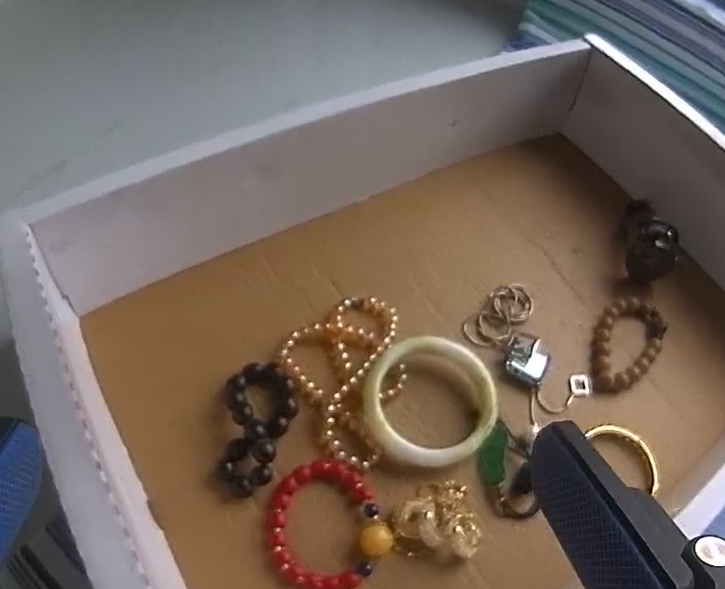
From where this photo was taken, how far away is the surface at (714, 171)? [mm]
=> 395
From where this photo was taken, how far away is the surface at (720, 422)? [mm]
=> 355
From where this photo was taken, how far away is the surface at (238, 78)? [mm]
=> 534
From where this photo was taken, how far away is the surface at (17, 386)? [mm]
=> 322
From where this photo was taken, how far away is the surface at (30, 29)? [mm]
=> 579
